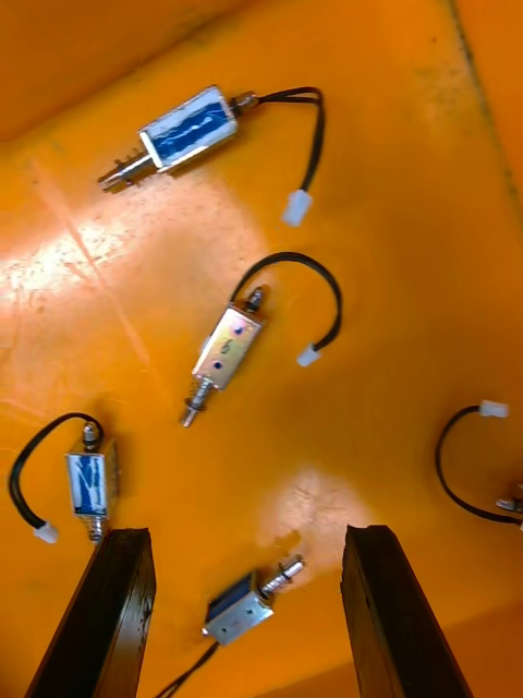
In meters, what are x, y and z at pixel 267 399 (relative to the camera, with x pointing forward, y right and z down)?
(0.174, 0.007, 0.025)

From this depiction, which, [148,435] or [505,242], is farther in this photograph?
[148,435]

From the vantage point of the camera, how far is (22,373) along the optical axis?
174 millimetres

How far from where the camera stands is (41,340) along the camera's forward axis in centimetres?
17.1

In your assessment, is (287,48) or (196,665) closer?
(287,48)

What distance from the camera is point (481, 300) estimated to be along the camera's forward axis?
163 mm

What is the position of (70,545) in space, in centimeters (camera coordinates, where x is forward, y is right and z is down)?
(19.2, -8.2, 9.4)

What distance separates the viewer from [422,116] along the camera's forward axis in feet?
0.492

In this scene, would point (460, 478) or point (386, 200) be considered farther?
point (460, 478)

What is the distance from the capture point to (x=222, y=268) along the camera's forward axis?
16.3cm

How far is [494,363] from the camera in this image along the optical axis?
0.168 metres

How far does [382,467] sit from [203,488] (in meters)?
0.077

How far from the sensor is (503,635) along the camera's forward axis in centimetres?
18.6

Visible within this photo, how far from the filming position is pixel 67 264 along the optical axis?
0.164 meters

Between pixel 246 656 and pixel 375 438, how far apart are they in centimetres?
12.6

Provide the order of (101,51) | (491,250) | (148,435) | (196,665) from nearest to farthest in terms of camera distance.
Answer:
(101,51) < (491,250) < (148,435) < (196,665)

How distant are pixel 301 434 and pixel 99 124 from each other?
0.141m

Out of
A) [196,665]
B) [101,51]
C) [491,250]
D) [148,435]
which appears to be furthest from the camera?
[196,665]

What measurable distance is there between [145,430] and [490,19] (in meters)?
0.195

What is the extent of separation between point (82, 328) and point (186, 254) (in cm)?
5.2

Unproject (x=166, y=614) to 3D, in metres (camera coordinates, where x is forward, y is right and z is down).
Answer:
(0.199, -0.040, 0.129)

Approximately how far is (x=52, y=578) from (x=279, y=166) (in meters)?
0.205

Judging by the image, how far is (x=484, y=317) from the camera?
0.539ft
